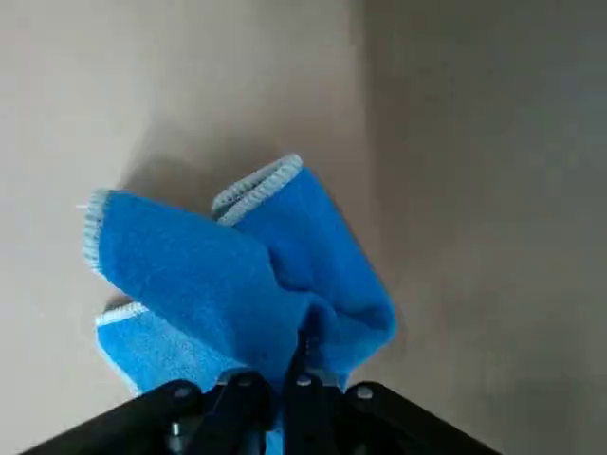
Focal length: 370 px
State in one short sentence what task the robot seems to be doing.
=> The gripper seems to be picking up or handling a cloth.
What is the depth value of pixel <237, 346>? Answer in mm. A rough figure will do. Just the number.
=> 131
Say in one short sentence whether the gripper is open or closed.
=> The gripper is closed, with its jaws together on the fabric.
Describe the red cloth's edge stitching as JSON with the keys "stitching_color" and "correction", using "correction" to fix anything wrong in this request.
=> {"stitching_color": "whitish", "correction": "The cloth is blue, not red."}
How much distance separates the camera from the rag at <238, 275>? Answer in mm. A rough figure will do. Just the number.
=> 135
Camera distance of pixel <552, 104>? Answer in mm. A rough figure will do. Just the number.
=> 136
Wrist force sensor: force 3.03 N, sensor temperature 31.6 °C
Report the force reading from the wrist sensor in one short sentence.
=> The wrist sensor reads a force of 3.03 N.
